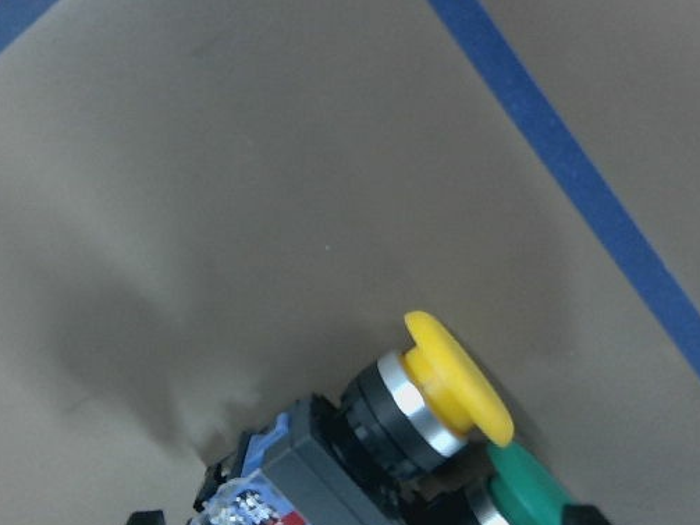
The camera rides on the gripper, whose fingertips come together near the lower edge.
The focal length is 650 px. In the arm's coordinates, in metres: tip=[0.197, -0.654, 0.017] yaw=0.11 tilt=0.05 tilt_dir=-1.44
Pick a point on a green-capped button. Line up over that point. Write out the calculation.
Green-capped button: at (525, 506)
Going straight down, the gripper lands at: (356, 518)
Offset right in the picture ≈ 0.042 m
Offset up in the picture ≈ 0.003 m
Picture right, in the arm's axes = (cos(yaw), sin(yaw)) = (cos(0.11), sin(0.11)) = (0.994, 0.110)
Picture up, in the arm's axes = (-sin(yaw), cos(yaw)) = (-0.110, 0.994)
Move = offset right · picture right + offset up · picture up = 0.042 · (0.994, 0.110) + 0.003 · (-0.110, 0.994) = (0.041, 0.008) m
Target = tip + move = (0.197, -0.654) + (0.041, 0.008) = (0.238, -0.646) m
Distance to move = √(0.041² + 0.008²) = 0.042 m
Already lined up (within 0.02 m)? 0.042 ≥ 0.02, so no
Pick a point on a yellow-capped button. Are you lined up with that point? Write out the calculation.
Yellow-capped button: at (451, 393)
Going straight down, the gripper lands at: (356, 518)
Offset right in the picture ≈ 0.023 m
Offset up in the picture ≈ 0.033 m
Picture right, in the arm's axes = (cos(yaw), sin(yaw)) = (cos(0.11), sin(0.11)) = (0.994, 0.110)
Picture up, in the arm's axes = (-sin(yaw), cos(yaw)) = (-0.110, 0.994)
Move = offset right · picture right + offset up · picture up = 0.023 · (0.994, 0.110) + 0.033 · (-0.110, 0.994) = (0.019, 0.035) m
Target = tip + move = (0.197, -0.654) + (0.019, 0.035) = (0.216, -0.619) m
Distance to move = √(0.019² + 0.035²) = 0.040 m
Lined up (within 0.02 m)? 0.040 ≥ 0.02, so no
